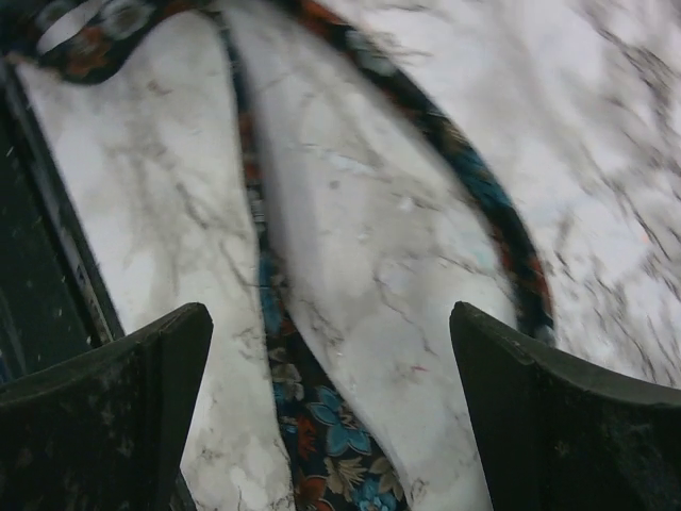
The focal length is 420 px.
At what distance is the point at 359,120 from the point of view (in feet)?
0.71

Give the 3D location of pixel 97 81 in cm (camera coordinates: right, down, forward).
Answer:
(-14.1, -10.1, 23.6)

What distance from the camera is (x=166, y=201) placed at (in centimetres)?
23.5

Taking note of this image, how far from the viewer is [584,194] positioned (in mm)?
202

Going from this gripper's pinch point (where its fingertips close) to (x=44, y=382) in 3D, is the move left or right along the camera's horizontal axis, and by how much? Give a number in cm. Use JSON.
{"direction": "left", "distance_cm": 5.1}

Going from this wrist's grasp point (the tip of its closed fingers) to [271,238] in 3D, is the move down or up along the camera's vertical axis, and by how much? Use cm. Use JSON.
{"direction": "up", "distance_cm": 3.0}

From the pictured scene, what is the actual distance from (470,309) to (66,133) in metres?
0.25

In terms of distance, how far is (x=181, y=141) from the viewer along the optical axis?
233 mm

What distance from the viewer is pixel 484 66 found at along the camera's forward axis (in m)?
0.21

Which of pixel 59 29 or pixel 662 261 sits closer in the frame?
pixel 662 261

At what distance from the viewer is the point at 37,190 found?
0.819 feet

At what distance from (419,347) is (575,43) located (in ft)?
0.55

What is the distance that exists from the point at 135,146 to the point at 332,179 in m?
0.12

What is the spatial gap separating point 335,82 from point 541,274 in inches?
5.54

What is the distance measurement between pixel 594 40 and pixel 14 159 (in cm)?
32.9

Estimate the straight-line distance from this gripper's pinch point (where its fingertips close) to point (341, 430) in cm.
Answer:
8.6

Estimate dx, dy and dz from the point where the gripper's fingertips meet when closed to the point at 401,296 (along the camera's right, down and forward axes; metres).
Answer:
(0.036, 0.000, 0.067)

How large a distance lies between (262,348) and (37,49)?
22.1cm

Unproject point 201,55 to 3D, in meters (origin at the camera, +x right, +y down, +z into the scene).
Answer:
(-0.079, -0.112, 0.229)

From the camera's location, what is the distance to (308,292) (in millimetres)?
224

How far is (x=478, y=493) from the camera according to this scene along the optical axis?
213mm

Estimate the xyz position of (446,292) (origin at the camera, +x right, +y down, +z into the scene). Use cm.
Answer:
(5.2, 1.7, 21.3)

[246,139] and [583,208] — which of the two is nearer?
[583,208]

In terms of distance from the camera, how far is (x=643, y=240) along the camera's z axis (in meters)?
0.20

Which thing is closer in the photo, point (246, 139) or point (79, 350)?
point (246, 139)
